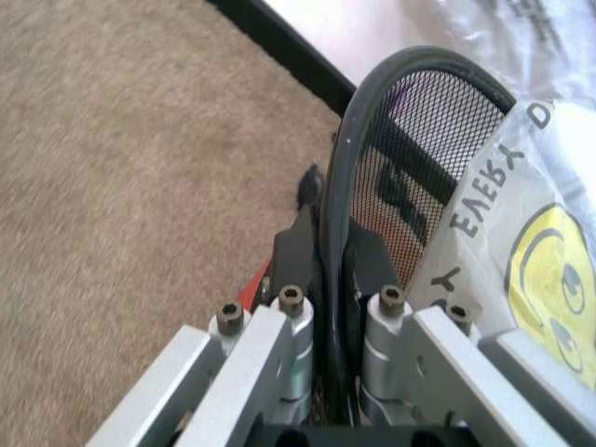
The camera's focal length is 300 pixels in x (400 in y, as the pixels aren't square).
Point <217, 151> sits 36.8 cm from the camera.
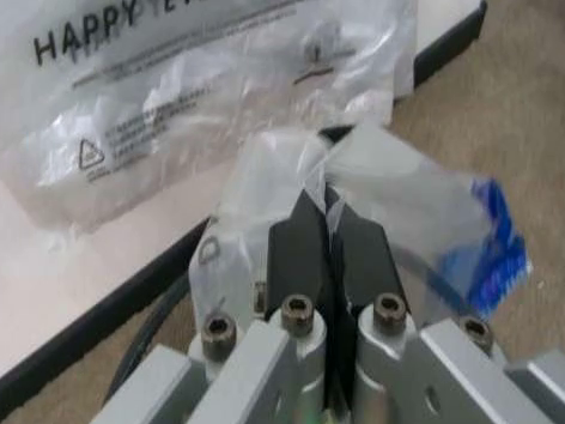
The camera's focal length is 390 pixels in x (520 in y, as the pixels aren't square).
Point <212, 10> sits 28.5 cm from the camera.
